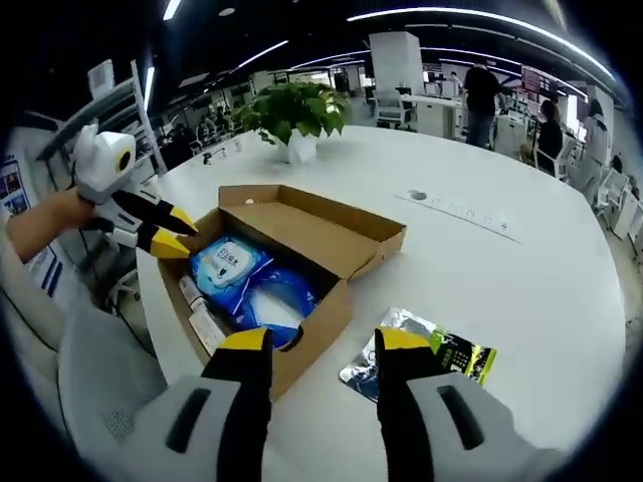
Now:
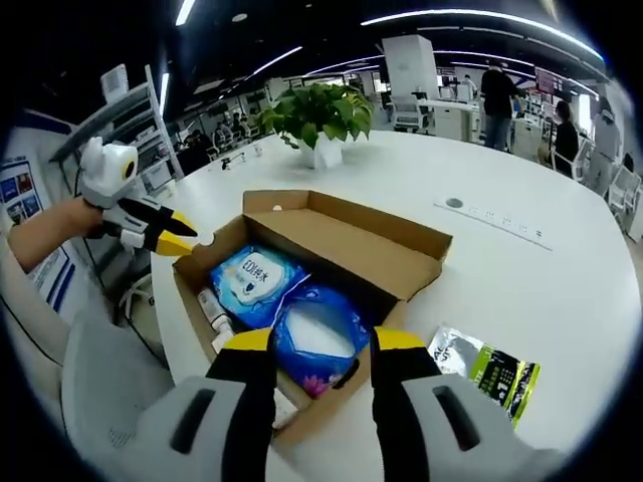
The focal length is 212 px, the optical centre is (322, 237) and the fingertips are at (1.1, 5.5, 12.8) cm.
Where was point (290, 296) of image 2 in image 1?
[255, 278]
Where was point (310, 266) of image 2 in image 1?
[273, 252]
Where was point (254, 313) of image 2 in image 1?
[225, 294]
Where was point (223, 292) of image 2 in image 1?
[200, 277]
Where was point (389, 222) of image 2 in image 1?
[348, 213]
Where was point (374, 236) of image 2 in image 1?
[333, 225]
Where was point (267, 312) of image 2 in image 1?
[236, 292]
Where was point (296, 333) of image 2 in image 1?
[258, 309]
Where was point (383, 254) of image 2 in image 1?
[338, 241]
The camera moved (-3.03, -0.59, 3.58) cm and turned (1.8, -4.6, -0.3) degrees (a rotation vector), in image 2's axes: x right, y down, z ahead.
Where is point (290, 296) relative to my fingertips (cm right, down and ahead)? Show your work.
Same point in image 1: (255, 278)
Lens distortion: too large to triangulate
Depth by eye ≈ 23.4 cm
Right of the camera ≈ -3.6 cm
Down from the camera ≈ 6.8 cm
Offset = (right, down, depth) − fingertips = (-3.6, 6.8, 23.4) − (1.1, 5.5, 12.8) = (-4.7, 1.3, 10.6) cm
Would the fingertips close on that exact spot? no
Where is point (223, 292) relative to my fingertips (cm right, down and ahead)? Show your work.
Same point in image 1: (200, 277)
Lens distortion: large, but it has little effect on this depth
Corrected for the turn = (200, 277) rotated by (-1.8, 4.6, 0.3) degrees = (221, 282)
Shift in y = 282 − 292 = -10 px
Pixels from centre = 282 − 237 = 45 px
Depth = (focal length × move down − pixels from centre × move ahead) / shift = (212 × (-0.59) − 45 × 3.58) / (-10) = (-125.08 − 161.1) / (-10) = -286.18 / (-10) = 28.6 cm
Right of the camera ≈ -14.8 cm
Down from the camera ≈ 8.3 cm
Offset = (right, down, depth) − fingertips = (-14.8, 8.3, 28.6) − (1.1, 5.5, 12.8) = (-15.9, 2.8, 15.8) cm
Would the fingertips close on that exact spot? no
